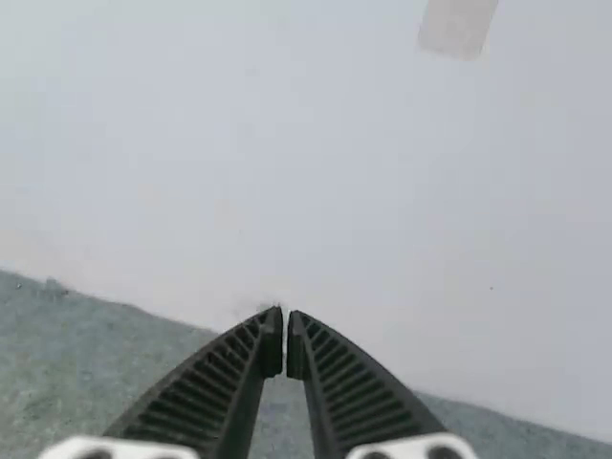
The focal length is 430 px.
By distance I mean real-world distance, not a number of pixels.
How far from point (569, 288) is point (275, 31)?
1.186 ft

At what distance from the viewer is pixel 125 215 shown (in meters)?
0.516

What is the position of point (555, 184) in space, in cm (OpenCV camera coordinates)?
(20.9, -4.0, 37.6)

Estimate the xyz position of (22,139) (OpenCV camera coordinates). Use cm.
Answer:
(-34.7, -10.8, 51.3)

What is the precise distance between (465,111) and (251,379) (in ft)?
1.119

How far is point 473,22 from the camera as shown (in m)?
0.360

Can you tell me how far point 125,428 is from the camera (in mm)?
81

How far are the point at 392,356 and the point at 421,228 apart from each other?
15.3 cm

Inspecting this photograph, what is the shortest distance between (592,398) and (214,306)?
41.1 cm

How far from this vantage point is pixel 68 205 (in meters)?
0.530

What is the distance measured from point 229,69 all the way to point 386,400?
1.322 ft

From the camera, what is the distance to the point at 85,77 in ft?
1.531

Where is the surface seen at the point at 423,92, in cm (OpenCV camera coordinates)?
(9.7, -12.3, 38.7)

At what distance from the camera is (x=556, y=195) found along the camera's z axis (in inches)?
14.90

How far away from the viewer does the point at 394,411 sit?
0.087 metres

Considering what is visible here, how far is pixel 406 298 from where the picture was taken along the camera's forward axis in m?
0.454

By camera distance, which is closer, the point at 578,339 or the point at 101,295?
the point at 578,339

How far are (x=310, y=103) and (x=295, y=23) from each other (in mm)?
72

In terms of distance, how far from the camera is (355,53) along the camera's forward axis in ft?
1.297

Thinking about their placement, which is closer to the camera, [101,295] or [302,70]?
[302,70]
